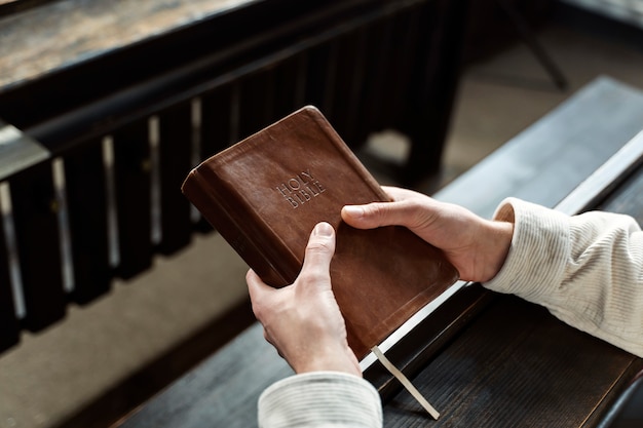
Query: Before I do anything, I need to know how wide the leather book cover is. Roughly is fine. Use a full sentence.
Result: The width across the leather book cover works out to 12 centimetres.
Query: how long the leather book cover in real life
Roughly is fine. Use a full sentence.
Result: The length of the leather book cover is about 20 centimetres.
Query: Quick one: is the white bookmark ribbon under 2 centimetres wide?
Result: Yes
